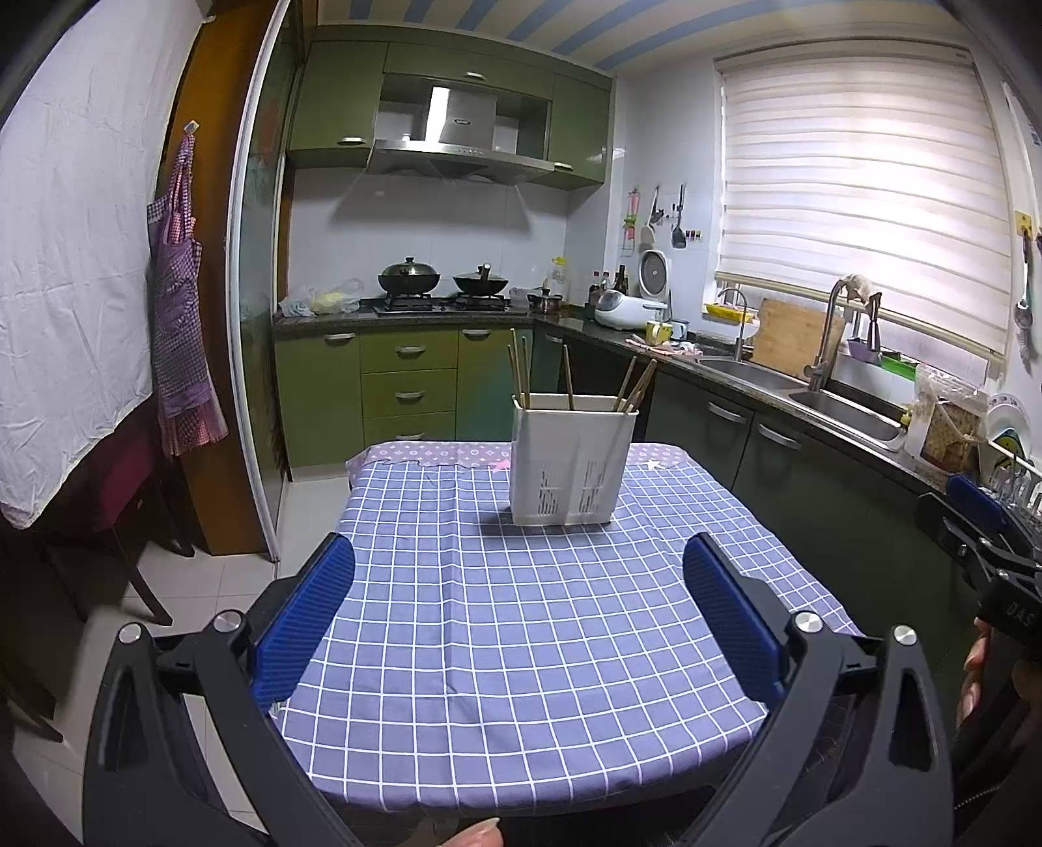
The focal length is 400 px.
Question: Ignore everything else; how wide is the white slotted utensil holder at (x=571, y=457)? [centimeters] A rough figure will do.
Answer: 14cm

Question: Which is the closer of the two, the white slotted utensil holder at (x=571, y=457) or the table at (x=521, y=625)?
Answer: The table

